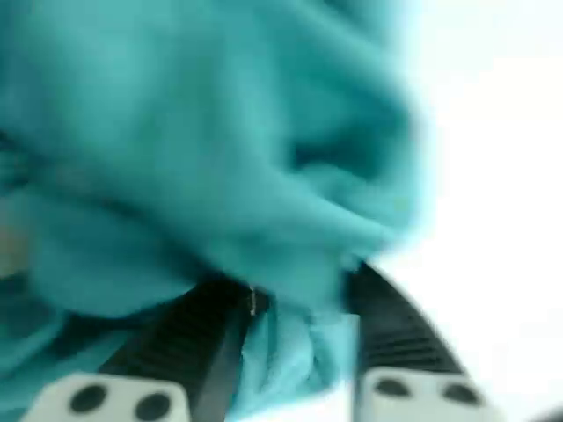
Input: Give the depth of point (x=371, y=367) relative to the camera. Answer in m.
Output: 0.082 m
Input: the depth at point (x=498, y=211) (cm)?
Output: 15.8 cm
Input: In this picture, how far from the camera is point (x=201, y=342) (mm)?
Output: 92 mm
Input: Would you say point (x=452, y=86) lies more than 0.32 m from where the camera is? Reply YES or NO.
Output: NO
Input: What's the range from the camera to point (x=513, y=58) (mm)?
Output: 137 mm
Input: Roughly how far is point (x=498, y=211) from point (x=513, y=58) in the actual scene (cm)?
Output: 5.7 cm
